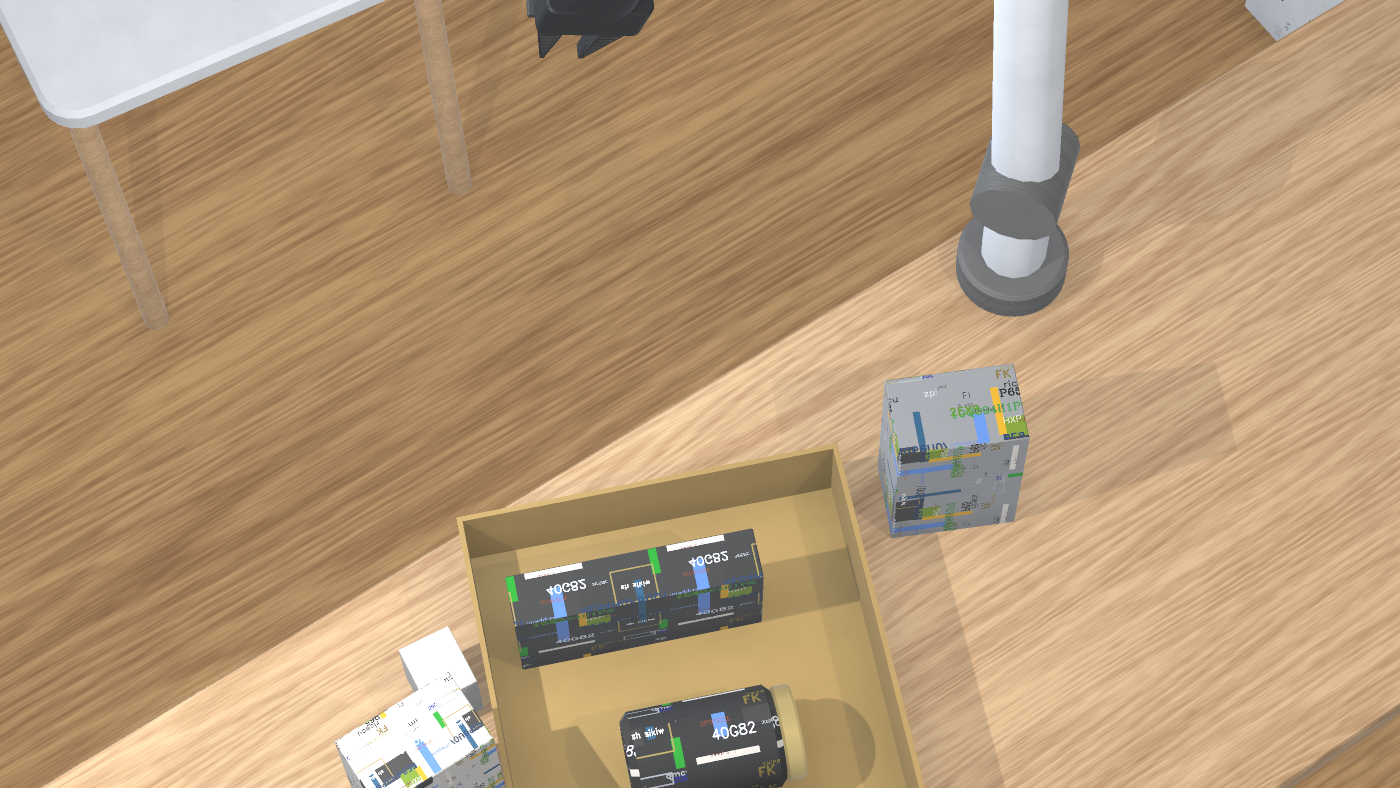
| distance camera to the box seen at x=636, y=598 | 7.3 ft |
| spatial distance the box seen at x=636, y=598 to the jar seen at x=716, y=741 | 0.4 ft |
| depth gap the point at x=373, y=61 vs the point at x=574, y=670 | 4.0 ft |
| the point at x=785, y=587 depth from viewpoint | 7.7 ft |
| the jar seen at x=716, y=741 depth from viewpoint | 7.2 ft |
